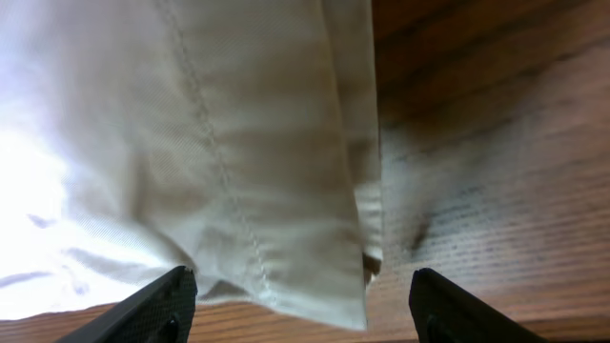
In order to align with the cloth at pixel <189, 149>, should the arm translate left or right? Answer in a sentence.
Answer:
Compared with the jaws, the cloth at pixel <189, 149> is off to the left.
